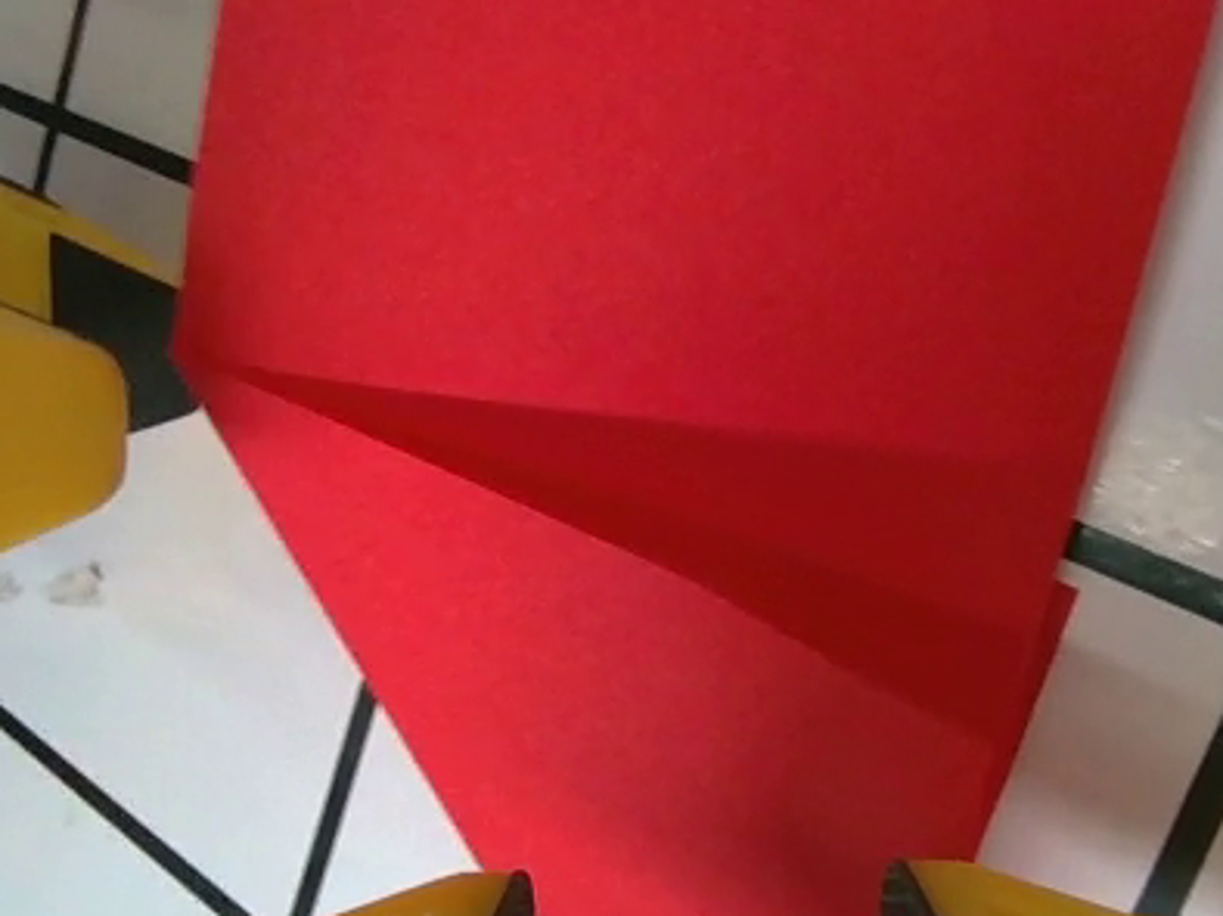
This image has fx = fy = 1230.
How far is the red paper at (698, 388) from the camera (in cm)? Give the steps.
Physical span ≈ 9.9 cm
Endpoints: (189, 257), (1079, 486)
Apparent span = √((1079 - 189)² + (486 - 257)²) = 919 px
Depth = focal length · physical span / apparent span = 1230 · 9.9 / 919 = 13.3 cm
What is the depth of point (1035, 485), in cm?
12.3
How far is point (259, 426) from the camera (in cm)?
13.6
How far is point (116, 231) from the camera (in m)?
0.196
